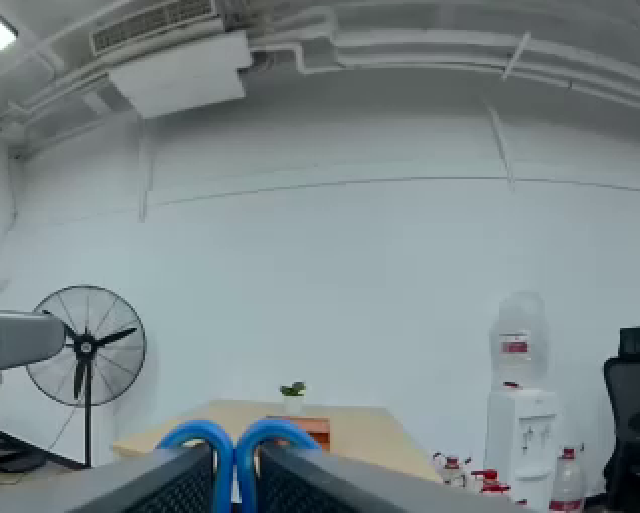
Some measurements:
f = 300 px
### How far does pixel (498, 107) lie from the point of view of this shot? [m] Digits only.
2.10

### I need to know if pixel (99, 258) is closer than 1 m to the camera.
No.

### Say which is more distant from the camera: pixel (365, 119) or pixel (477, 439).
pixel (365, 119)

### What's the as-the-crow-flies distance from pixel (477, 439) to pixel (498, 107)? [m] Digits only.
2.18

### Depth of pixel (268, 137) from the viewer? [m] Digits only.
2.09

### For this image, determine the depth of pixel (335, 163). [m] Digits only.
2.00

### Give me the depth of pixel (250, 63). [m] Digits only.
1.73

